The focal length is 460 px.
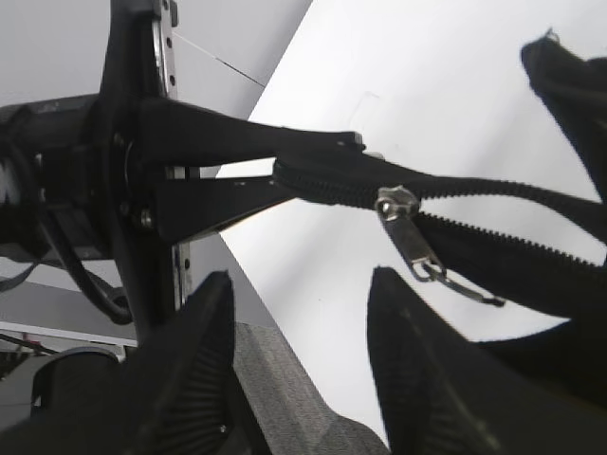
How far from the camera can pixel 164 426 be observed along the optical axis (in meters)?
0.06

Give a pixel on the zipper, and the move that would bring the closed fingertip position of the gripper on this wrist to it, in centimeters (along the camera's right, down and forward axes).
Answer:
(403, 223), offset (2.8, -2.2, 0.5)

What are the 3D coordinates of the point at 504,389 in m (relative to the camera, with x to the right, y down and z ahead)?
(0.030, 0.027, 0.070)

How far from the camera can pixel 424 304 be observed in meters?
0.10

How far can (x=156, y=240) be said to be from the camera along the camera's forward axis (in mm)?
192

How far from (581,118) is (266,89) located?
59.5 centimetres

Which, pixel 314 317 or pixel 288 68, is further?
pixel 288 68

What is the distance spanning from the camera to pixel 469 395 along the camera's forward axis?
0.07 metres

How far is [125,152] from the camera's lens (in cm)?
18.2

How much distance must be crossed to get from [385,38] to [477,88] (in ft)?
0.50

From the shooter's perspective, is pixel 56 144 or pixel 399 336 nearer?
pixel 399 336

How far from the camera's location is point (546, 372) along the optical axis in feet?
0.36

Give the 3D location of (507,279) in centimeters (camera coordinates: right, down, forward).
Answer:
(5.1, 1.8, 11.9)

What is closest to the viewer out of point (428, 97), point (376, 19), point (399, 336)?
point (399, 336)

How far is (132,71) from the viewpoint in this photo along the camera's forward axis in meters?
0.18

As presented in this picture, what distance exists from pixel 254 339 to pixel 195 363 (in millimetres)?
1643

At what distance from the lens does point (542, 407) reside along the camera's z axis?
0.213 ft

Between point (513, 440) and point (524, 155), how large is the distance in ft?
1.05
